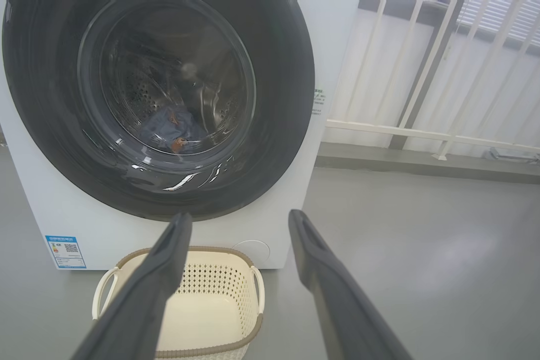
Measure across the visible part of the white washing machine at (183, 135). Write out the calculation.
Physical size ≈ 57.1 cm
Edges: (4, 135), (321, 135)
Size in pixels = 321 − 4 = 317 px
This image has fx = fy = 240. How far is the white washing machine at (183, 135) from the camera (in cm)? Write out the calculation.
Distance = focal length × physical size ÷ size in pixels = 240 × 57.1 ÷ 317 = 43.2 cm
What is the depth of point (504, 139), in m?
1.411
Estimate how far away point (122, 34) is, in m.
0.402
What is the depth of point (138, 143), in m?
0.515
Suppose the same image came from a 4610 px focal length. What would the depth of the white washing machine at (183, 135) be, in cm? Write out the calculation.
Distance = focal length × physical size ÷ size in pixels = 4610 × 57.1 ÷ 317 = 830.4 cm
